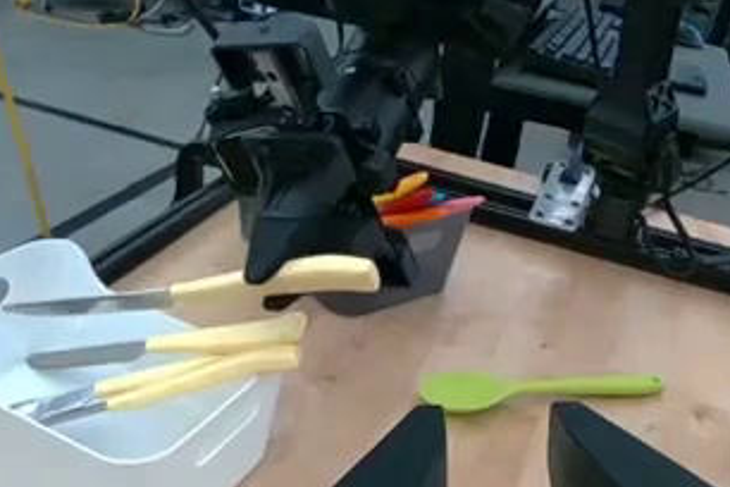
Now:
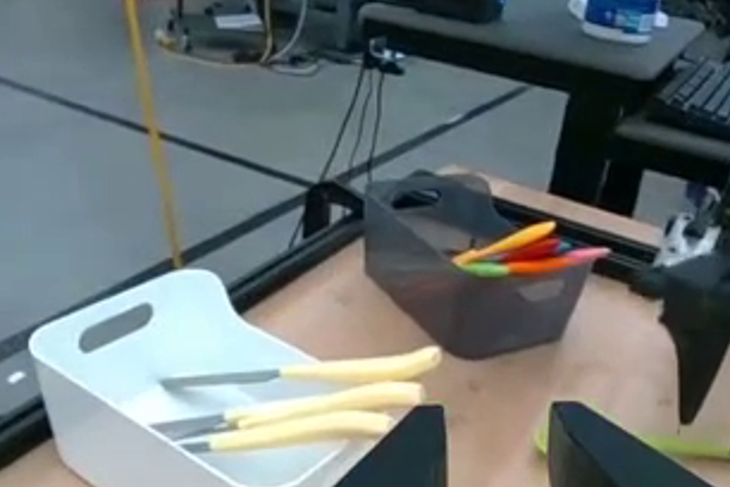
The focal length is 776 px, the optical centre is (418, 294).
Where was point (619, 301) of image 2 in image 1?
[499, 250]
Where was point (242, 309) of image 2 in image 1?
[109, 279]
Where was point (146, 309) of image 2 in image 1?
[1, 284]
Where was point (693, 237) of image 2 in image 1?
[568, 184]
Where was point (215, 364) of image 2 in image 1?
[80, 338]
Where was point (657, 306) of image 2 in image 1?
[537, 252]
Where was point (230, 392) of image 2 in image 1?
[97, 366]
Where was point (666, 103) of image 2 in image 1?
[539, 53]
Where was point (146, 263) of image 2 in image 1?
[17, 240]
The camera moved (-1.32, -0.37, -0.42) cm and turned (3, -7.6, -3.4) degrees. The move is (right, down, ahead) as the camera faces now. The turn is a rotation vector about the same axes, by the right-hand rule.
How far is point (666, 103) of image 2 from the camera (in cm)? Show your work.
Match in image 1: (539, 53)
Lens distortion: small
With the camera's turn undone = (539, 53) rotated by (-3, 7.6, 3.4) degrees = (658, 101)
Parallax in x = 658 - 666 = -8 px, too small to triangulate
Estimated depth ≈ 109.6 cm
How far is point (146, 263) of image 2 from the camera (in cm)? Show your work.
Match in image 1: (17, 240)
Lens distortion: small
With the camera's turn undone = (17, 240) rotated by (-3, 7.6, 3.4) degrees = (143, 263)
Parallax in x = 143 - 146 = -3 px, too small to triangulate
Estimated depth ≈ 247.1 cm
